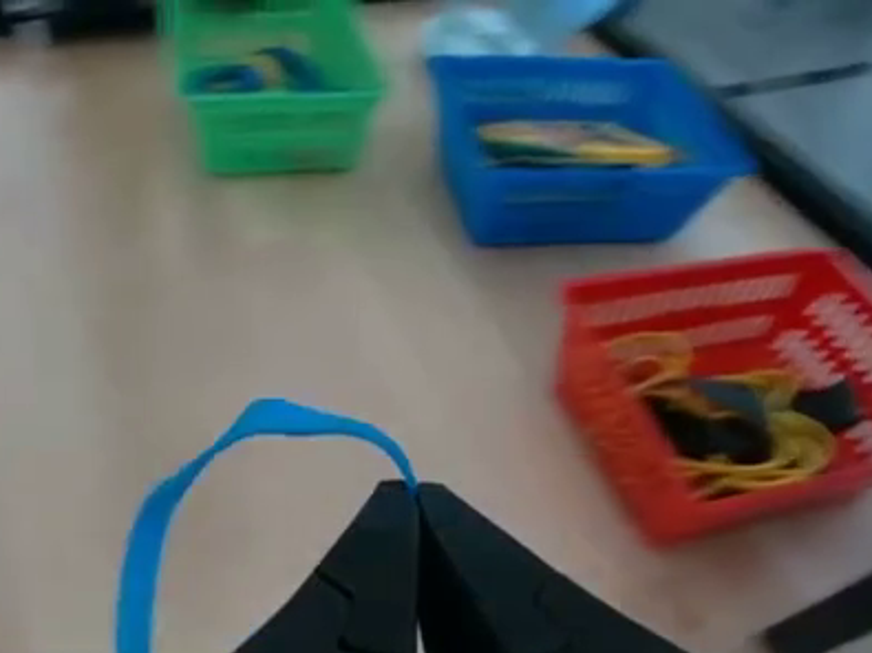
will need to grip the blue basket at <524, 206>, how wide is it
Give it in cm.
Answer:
Something like 16.1 cm.
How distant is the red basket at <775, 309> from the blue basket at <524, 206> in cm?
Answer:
About 13.5 cm apart.
